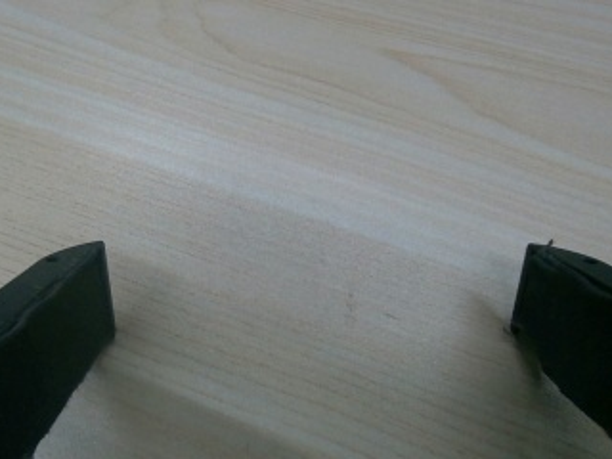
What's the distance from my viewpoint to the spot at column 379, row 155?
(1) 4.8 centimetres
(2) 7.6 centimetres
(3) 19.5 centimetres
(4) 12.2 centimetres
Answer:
4
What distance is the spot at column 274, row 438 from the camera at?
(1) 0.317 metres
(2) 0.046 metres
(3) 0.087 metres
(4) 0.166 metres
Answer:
3
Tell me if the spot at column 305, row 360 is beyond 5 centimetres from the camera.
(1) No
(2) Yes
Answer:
2
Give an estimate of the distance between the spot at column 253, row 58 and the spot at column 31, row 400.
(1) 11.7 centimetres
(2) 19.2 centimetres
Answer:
1
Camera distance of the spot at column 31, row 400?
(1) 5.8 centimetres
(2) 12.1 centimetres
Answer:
1
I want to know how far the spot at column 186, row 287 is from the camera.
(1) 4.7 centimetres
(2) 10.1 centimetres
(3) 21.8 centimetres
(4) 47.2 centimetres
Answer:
2
